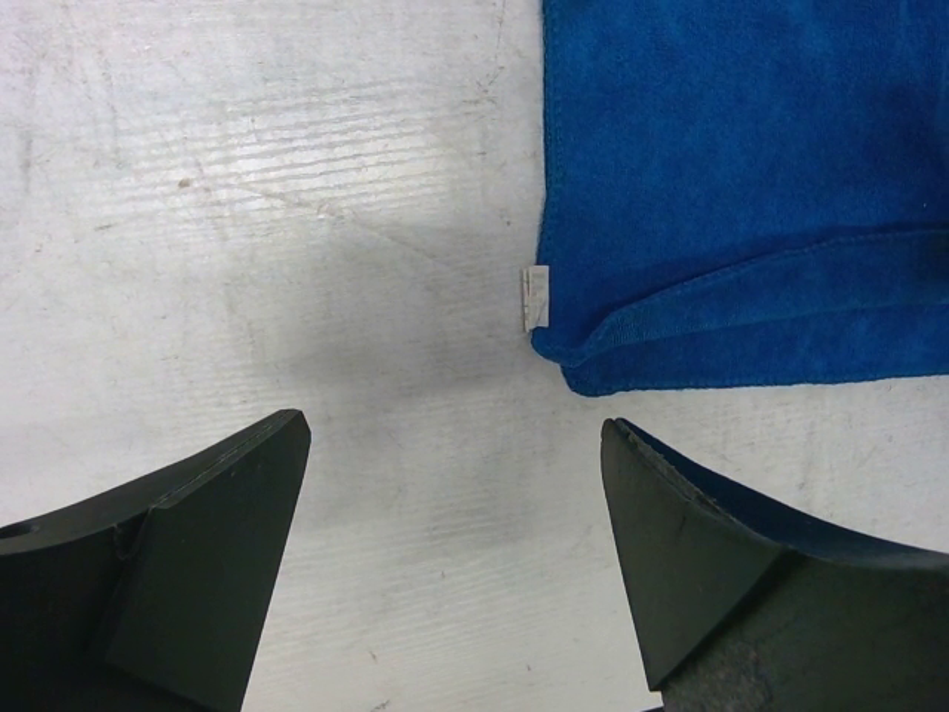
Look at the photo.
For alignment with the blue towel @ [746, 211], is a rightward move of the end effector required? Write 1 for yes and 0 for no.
1
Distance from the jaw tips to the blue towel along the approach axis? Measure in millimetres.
The gripper's remaining advance to be level with the blue towel is 113 mm.
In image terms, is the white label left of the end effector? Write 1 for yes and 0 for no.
0
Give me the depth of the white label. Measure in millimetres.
Seen from the camera, the white label lies at a depth of 225 mm.
